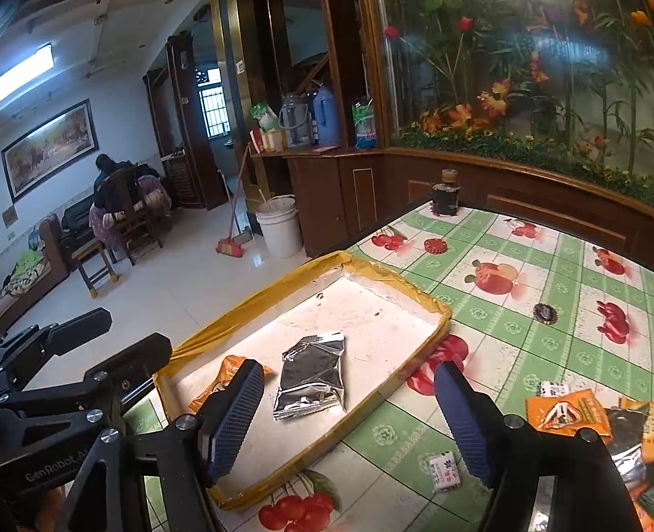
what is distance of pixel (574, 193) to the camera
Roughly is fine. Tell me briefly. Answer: The estimated depth of pixel (574, 193) from the camera is 80 centimetres.
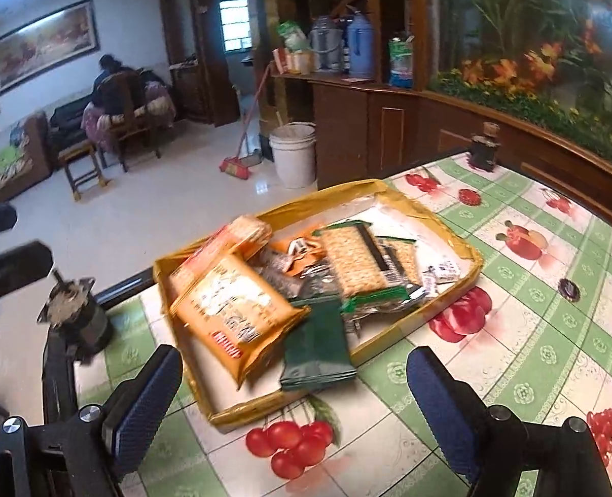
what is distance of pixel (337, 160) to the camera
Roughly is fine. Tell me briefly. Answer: The estimated depth of pixel (337, 160) from the camera is 173 centimetres.
